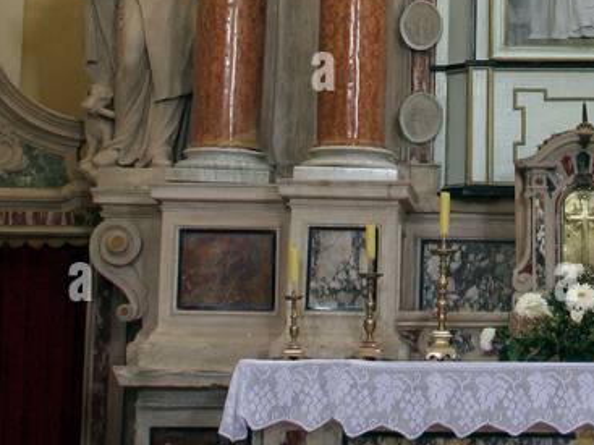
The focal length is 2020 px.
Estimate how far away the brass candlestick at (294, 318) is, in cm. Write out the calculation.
Opposite edges: (293, 285), (293, 360)
True size ≈ 31.4 cm
Size in pixels = 360 − 285 = 75 px
Distance = focal length × true size ÷ size in pixels = 2020 × 31.4 ÷ 75 = 845.7 cm
